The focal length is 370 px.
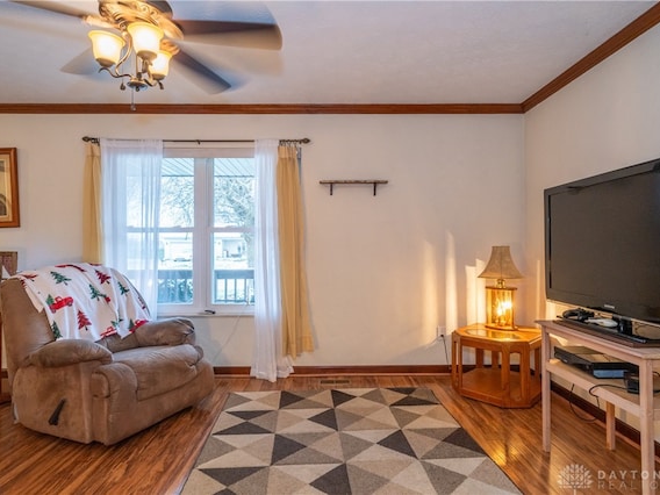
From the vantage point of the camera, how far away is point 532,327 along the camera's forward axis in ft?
11.2

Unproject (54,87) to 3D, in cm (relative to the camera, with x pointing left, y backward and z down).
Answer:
(229, -295, -132)

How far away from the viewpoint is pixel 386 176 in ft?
11.6

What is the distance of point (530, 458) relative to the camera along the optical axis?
7.07 ft

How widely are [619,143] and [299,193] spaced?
2.36m

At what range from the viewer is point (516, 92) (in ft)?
10.7

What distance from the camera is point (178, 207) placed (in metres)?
3.45

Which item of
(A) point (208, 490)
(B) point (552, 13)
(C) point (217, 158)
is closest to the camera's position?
(A) point (208, 490)

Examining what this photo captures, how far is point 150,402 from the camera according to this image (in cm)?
232

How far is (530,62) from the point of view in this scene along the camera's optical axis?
273cm

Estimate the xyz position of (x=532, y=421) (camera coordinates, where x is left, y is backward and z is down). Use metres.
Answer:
(-1.40, -2.61, 1.21)

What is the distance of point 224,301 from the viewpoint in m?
3.49

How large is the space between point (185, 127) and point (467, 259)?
2956mm

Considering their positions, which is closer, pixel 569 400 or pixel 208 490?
pixel 208 490

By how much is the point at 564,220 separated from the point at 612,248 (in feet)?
1.31

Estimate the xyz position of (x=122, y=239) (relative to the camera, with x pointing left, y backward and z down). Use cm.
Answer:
(189, -327, -7)

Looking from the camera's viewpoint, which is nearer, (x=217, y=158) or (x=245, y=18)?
(x=245, y=18)

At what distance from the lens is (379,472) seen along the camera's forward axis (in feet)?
6.46

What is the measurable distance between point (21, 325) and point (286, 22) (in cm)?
249

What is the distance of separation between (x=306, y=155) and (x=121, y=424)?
2561mm

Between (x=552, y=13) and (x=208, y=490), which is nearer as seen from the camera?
(x=208, y=490)

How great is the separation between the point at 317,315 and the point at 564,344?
202 cm

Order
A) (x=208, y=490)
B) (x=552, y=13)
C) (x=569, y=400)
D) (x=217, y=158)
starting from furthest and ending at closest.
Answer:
(x=217, y=158), (x=569, y=400), (x=552, y=13), (x=208, y=490)
